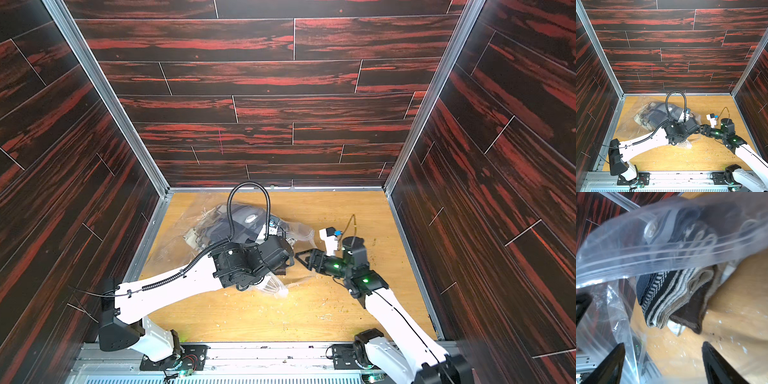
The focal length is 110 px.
- Tool tip moves 20cm along its heading. Still short of the scarf seen at (672, 298) afterwards? Answer yes or no.
- No.
- Is the scarf seen at (672, 298) within 3cm of the gripper's line of approach? Answer yes or no.
- No.
